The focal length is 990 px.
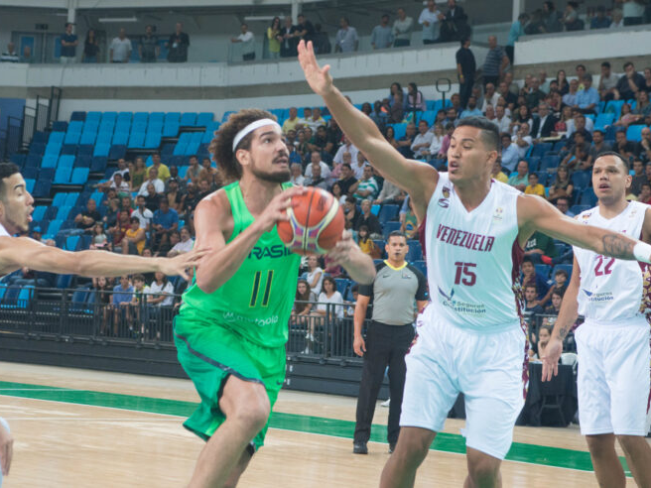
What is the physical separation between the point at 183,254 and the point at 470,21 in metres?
24.5

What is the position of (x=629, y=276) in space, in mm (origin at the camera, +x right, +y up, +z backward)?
(2023, -215, -6593)

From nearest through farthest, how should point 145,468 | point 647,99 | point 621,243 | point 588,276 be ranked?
point 621,243
point 588,276
point 145,468
point 647,99

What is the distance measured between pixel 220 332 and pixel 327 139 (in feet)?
56.3

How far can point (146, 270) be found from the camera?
177 inches

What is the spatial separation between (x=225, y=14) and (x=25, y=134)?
24.5 ft

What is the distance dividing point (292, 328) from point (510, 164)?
5.49 metres

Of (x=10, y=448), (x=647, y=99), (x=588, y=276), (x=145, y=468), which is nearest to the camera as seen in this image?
(x=10, y=448)

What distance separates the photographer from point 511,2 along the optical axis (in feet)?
89.7

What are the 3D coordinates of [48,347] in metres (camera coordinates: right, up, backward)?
(-5.51, -2.06, -19.66)

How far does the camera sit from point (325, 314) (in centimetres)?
1560

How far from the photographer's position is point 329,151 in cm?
2148

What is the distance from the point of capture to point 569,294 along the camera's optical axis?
6.99 meters

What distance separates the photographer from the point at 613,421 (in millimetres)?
6390

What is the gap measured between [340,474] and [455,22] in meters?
18.0

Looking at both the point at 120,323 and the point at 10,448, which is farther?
the point at 120,323

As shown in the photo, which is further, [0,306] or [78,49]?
[78,49]

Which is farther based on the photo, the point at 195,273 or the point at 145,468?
the point at 145,468

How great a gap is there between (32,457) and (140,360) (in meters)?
9.55

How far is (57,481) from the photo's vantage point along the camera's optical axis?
7598 mm

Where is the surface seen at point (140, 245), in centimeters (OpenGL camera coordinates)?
(-387, -3, -2070)

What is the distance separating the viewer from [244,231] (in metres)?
4.64

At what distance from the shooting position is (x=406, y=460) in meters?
5.28
